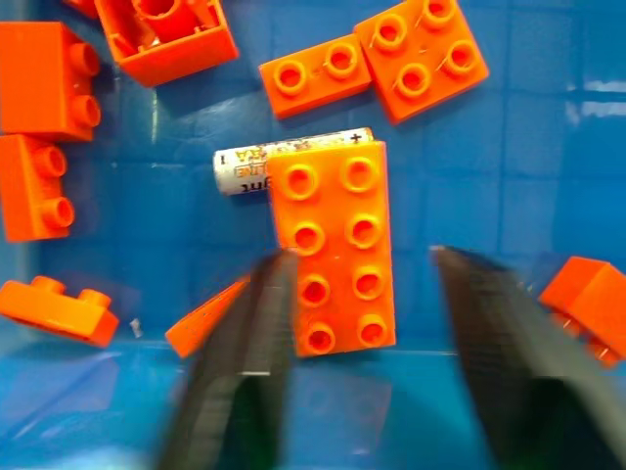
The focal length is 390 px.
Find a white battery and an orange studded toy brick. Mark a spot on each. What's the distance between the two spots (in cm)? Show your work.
White battery: pixel (240, 168), depth ≈ 11.4 cm
Orange studded toy brick: pixel (318, 75), depth ≈ 12.0 cm
Gap in the image plane ≈ 3.8 cm
Depth gap = 12.0 - 11.4 = 0.6 cm
Straight-line distance = √(gap in the image plane² + depth gap²) = √(3.8² + 0.6²) = 3.8 cm
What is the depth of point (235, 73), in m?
0.128
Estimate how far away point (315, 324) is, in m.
0.111
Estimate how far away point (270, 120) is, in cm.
12.9
